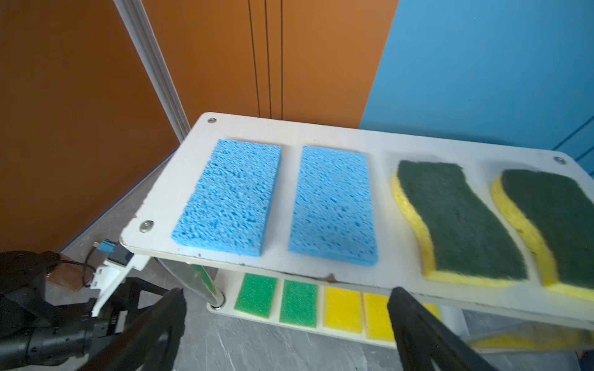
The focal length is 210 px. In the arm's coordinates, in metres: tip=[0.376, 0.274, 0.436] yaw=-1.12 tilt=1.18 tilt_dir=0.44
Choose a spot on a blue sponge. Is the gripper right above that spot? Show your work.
Blue sponge: pixel (221, 223)
Going straight down, the gripper lands at: (284, 355)
Gap right in the picture ≈ -0.058 m
Gap up in the picture ≈ 0.071 m
Picture right, in the arm's axes = (cos(yaw), sin(yaw)) = (cos(-1.12), sin(-1.12)) = (0.436, -0.900)
Picture up, in the arm's axes = (-sin(yaw), cos(yaw)) = (0.900, 0.436)
Move = gap right * picture right + gap up * picture up = -0.058 * (0.436, -0.900) + 0.071 * (0.900, 0.436) = (0.039, 0.083) m
Target = tip + move = (0.376, 0.274) + (0.039, 0.083) = (0.415, 0.357) m
Length of the move = sqrt(0.039^2 + 0.083^2) = 0.092 m
Lined up (within 0.02 m)? 0.092 >= 0.02, so no
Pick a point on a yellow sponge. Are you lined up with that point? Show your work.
Yellow sponge: pixel (343, 316)
Going straight down, the gripper lands at: (284, 355)
Gap right in the picture ≈ 0.107 m
Gap up in the picture ≈ 0.049 m
Picture right, in the arm's axes = (cos(yaw), sin(yaw)) = (cos(-1.12), sin(-1.12)) = (0.436, -0.900)
Picture up, in the arm's axes = (-sin(yaw), cos(yaw)) = (0.900, 0.436)
Move = gap right * picture right + gap up * picture up = 0.107 * (0.436, -0.900) + 0.049 * (0.900, 0.436) = (0.091, -0.075) m
Target = tip + move = (0.376, 0.274) + (0.091, -0.075) = (0.467, 0.199) m
Length of the move = sqrt(0.091^2 + (-0.075)^2) = 0.118 m
Lined up (within 0.02 m)? 0.118 >= 0.02, so no
